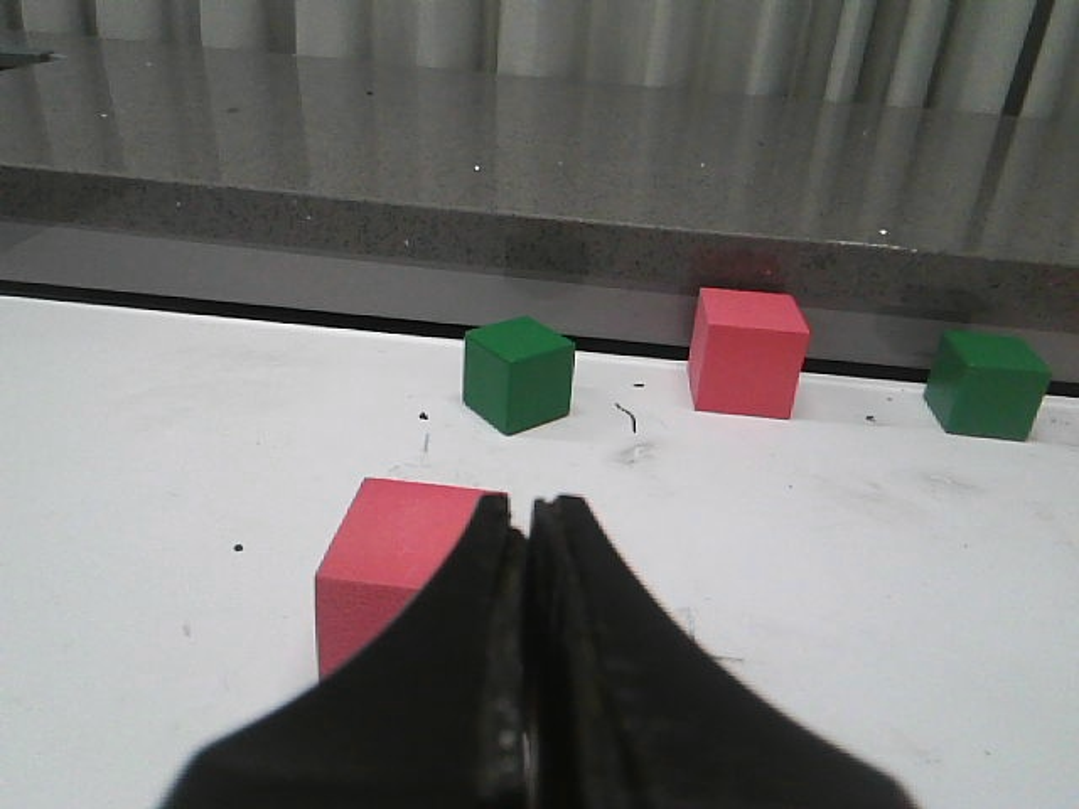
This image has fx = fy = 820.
> Grasp planning: width of the pink cube? No need to be exact.
approximately 7 cm
> If I'm looking through this camera, how far away is the pink cube? No need to be exact.
approximately 50 cm
